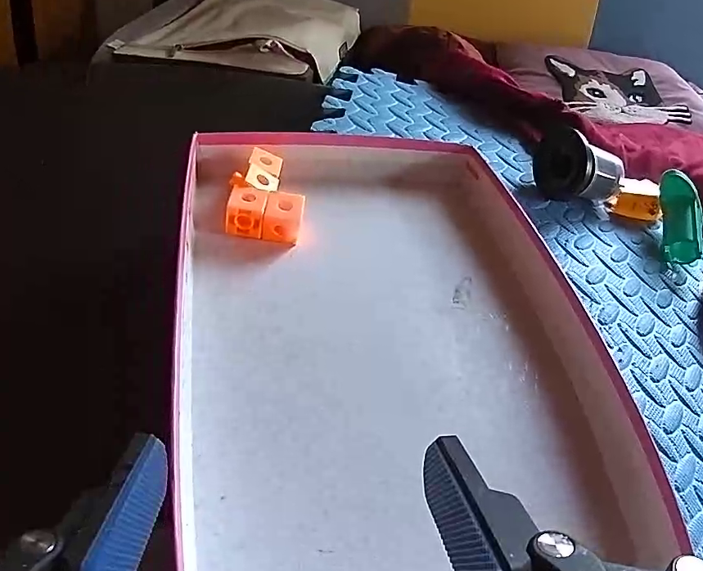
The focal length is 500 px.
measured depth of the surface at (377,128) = 393 mm.
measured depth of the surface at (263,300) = 236 mm.
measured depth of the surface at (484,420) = 210 mm.
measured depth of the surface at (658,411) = 236 mm.
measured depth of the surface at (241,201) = 253 mm.
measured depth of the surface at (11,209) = 287 mm.
